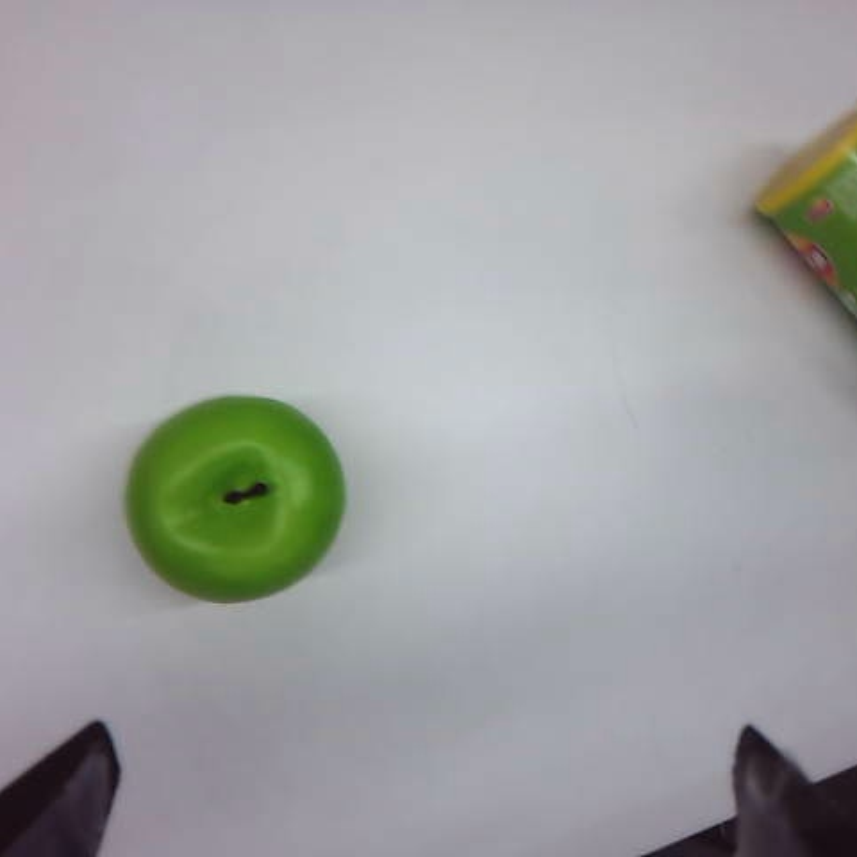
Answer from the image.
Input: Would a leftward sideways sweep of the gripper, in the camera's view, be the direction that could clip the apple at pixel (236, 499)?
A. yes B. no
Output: A
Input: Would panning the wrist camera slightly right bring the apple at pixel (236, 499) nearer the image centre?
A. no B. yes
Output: A
